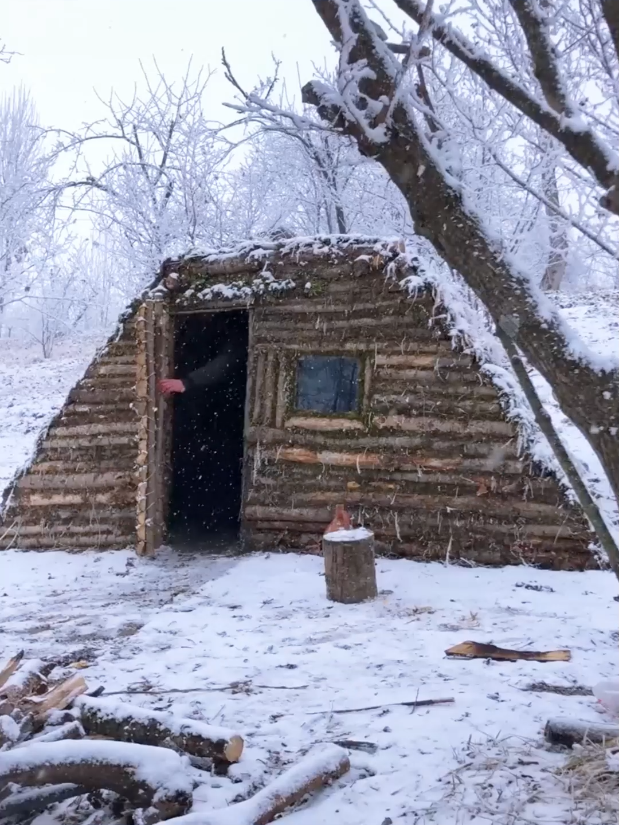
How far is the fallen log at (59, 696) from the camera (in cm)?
342.2
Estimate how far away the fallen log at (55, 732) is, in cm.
303.9
